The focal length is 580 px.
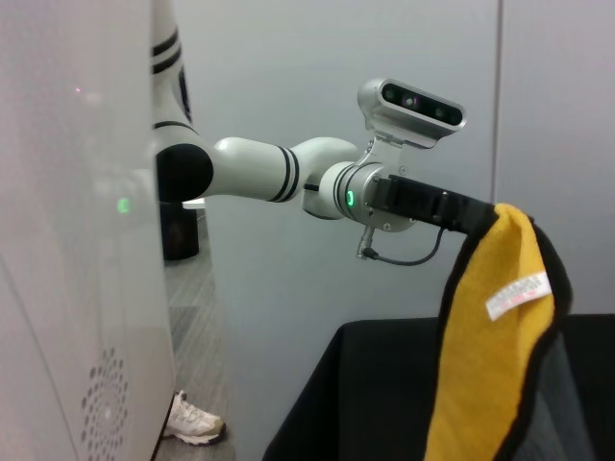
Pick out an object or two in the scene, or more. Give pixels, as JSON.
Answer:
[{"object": "towel", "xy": [479, 365]}]

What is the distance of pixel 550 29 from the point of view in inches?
27.68

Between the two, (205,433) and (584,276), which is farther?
(205,433)

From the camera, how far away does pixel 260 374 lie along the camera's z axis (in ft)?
2.917

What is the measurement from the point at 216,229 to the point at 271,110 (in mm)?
187

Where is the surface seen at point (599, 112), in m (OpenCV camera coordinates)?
(0.354, -0.149, 0.731)

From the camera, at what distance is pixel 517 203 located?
2.532 feet

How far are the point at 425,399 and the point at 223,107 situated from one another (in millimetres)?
435

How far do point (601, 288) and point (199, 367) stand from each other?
4.602 feet

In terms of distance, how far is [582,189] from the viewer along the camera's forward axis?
2.500ft

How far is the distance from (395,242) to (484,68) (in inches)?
9.87

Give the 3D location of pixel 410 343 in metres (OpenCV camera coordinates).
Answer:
(0.126, 0.145, 0.761)

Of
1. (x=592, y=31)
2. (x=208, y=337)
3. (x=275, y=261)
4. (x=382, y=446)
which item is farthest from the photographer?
(x=208, y=337)

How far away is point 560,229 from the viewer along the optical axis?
2.560ft

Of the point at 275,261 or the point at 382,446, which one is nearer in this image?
the point at 382,446

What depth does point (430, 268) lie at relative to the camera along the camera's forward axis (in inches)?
32.06

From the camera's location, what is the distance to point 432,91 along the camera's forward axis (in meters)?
0.732

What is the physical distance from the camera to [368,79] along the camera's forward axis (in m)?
0.731
